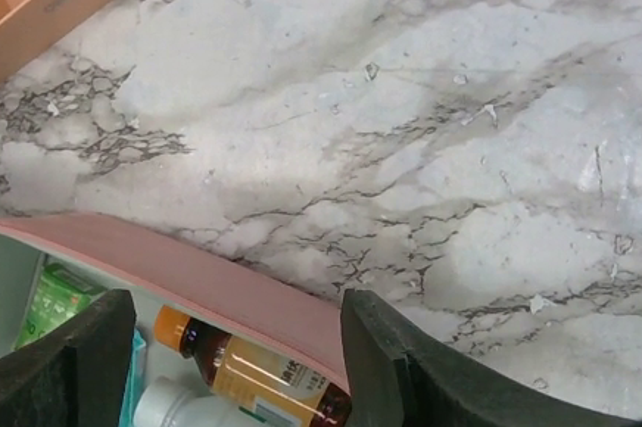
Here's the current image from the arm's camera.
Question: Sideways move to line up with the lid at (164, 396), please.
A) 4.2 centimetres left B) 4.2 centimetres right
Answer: A

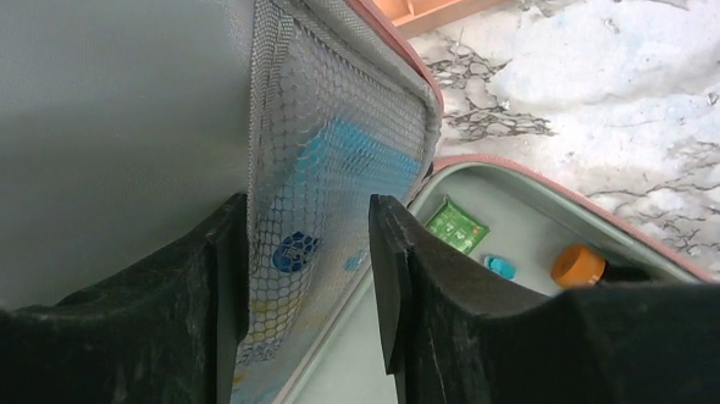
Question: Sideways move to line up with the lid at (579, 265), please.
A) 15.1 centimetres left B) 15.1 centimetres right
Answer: B

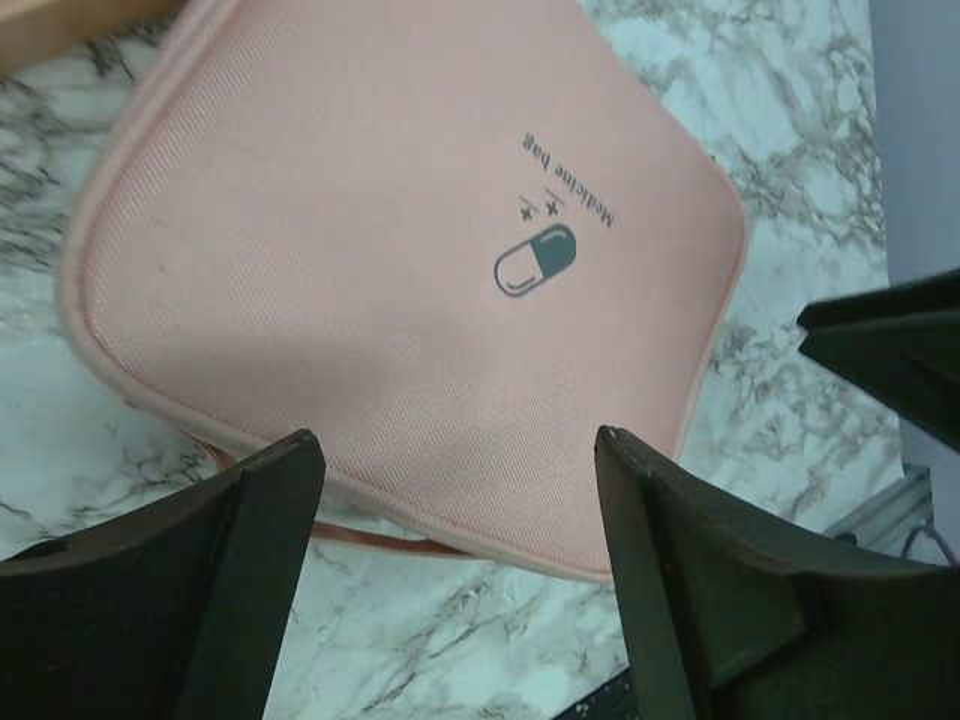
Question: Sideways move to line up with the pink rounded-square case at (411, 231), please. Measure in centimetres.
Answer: 1.6 centimetres left.

